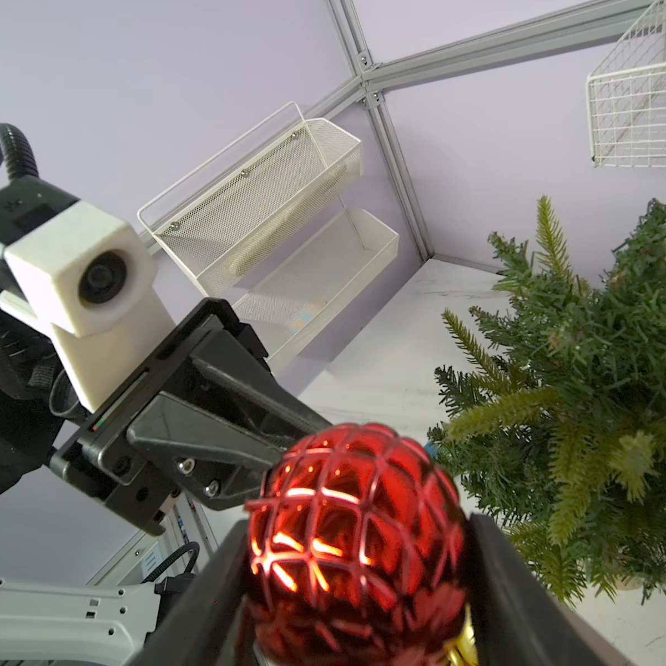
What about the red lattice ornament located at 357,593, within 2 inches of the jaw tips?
yes
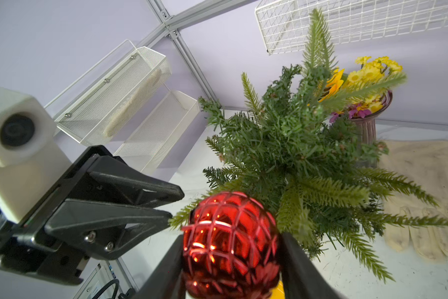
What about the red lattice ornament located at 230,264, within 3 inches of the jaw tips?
yes
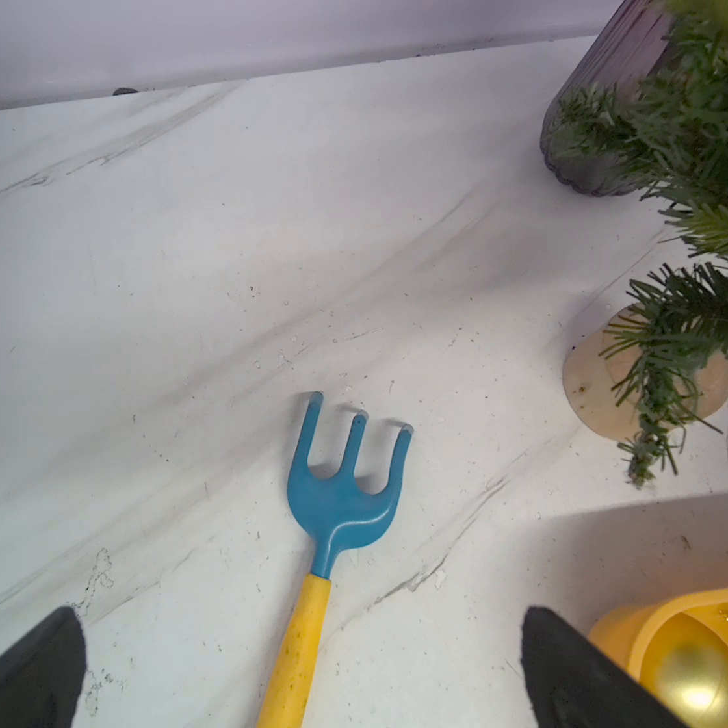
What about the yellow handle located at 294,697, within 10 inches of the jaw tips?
yes
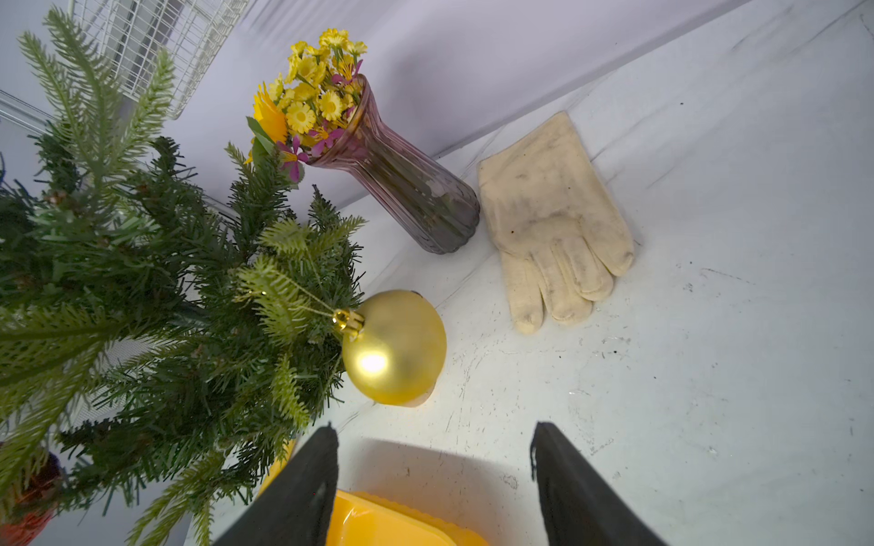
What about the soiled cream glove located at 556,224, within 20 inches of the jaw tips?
yes
